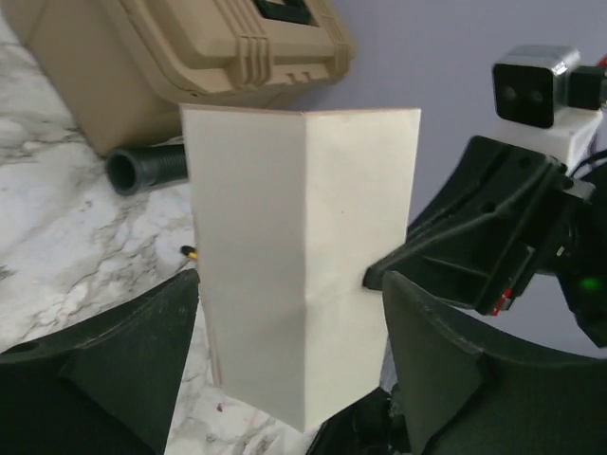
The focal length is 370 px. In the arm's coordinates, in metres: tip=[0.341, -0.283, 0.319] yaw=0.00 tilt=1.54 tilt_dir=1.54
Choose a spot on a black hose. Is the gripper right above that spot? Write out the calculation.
Black hose: at (136, 170)
Spot straight below the gripper: (32, 401)
Error right in the picture: about -0.008 m, after correcting for the viewing angle (in raw pixels, the point is right of the landing spot)
Error up in the picture: about 0.229 m
Picture right, in the arm's axes = (cos(yaw), sin(yaw)) = (cos(0.00), sin(0.00)) = (1.000, 0.000)
Picture up, in the arm's axes = (-sin(yaw), cos(yaw)) = (0.000, 1.000)
Move = error right * picture right + error up * picture up = -0.008 * (1.000, 0.000) + 0.229 * (0.000, 1.000) = (-0.008, 0.229) m
Goal = tip + move = (0.341, -0.283) + (-0.008, 0.229) = (0.333, -0.054) m
Distance to move = sqrt((-0.008)^2 + 0.229^2) = 0.229 m
Lined up (within 0.02 m)? 0.229 >= 0.02, so no
